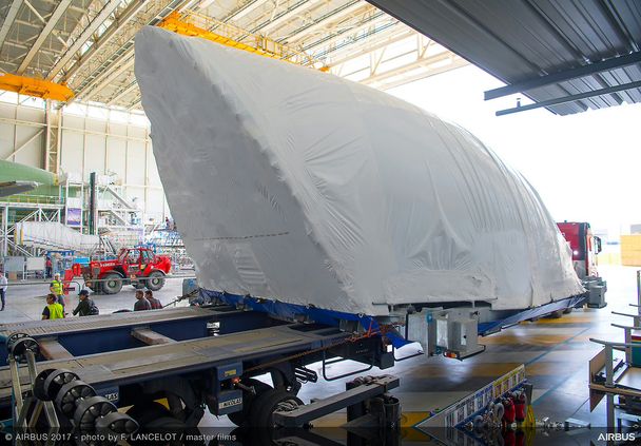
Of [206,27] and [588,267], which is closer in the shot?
[588,267]

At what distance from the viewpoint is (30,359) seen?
310 centimetres

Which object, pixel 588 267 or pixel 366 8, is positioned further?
pixel 366 8

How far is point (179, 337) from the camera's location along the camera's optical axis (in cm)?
568

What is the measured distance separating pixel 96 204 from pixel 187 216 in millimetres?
31753

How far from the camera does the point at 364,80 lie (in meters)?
30.0

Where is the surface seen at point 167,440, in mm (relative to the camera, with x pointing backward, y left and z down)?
(-3881, 1311, 1856)

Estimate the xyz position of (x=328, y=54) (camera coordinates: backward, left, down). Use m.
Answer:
(-29.02, -0.51, -10.78)

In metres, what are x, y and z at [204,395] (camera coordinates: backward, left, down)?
(-4.20, 1.08, 1.60)

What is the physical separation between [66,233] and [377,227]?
1340 inches

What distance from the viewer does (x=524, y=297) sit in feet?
20.0

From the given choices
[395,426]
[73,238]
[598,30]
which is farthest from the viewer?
[73,238]

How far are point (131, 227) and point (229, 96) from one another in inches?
1418

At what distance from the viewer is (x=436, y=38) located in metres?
7.11

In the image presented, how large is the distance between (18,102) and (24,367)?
43057mm

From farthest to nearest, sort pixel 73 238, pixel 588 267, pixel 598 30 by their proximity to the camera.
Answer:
pixel 73 238 → pixel 588 267 → pixel 598 30

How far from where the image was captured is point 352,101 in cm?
536

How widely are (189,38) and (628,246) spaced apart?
37.6m

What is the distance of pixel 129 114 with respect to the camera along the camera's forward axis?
44094 mm

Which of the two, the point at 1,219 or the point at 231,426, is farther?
the point at 1,219

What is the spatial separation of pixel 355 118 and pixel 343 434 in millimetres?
3830

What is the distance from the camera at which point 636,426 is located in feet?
16.3

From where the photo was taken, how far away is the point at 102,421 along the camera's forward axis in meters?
2.49
